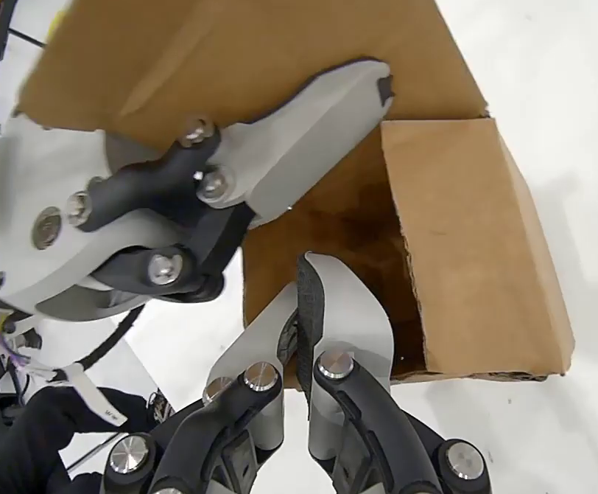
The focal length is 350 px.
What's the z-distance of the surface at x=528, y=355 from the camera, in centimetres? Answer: ~8.3 cm
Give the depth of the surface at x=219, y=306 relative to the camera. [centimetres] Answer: ~30.2 cm
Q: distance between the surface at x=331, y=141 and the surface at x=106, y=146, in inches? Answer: ~2.3 in
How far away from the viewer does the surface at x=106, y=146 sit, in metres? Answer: ~0.096 m
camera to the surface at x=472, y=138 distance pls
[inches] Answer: ~4.0 in
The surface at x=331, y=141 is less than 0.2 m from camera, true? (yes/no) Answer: yes
